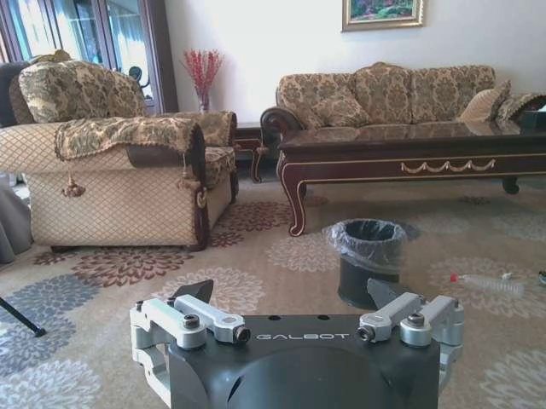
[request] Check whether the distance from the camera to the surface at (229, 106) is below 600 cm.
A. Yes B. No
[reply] A
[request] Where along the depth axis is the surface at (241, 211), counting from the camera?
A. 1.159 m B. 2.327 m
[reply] B
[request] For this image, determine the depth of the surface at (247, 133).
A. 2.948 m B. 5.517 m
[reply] A
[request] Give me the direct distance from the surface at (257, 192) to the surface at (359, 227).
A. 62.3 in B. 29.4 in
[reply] A
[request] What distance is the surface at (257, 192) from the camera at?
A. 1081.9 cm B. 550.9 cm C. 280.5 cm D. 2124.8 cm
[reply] C
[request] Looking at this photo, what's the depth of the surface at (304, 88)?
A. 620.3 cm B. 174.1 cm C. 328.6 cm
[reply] C
